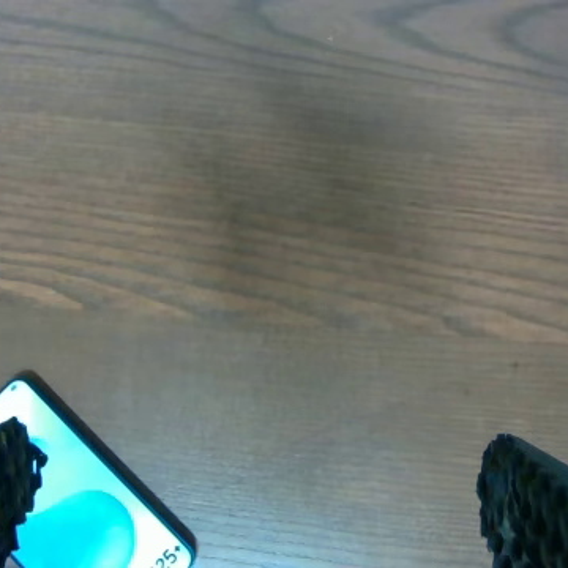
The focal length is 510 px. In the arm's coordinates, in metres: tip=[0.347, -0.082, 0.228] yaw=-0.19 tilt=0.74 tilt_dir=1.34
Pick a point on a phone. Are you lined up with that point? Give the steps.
Phone: at (101, 526)
Spot straight below the gripper: (240, 441)
Error right in the picture ≈ -0.080 m
Error up in the picture ≈ -0.048 m
Picture right, in the arm's axes = (cos(yaw), sin(yaw)) = (cos(-0.19), sin(-0.19)) = (0.982, -0.189)
Picture up, in the arm's axes = (-sin(yaw), cos(yaw)) = (0.189, 0.982)
Move = error right · picture right + error up · picture up = -0.080 · (0.982, -0.189) + (-0.048) · (0.189, 0.982) = (-0.088, -0.032) m
Goal = tip + move = (0.347, -0.082) + (-0.088, -0.032) = (0.259, -0.114) m
Distance to move = √((-0.088)² + (-0.032)²) = 0.094 m
Lined up (within 0.02 m)? 0.094 ≥ 0.02, so no
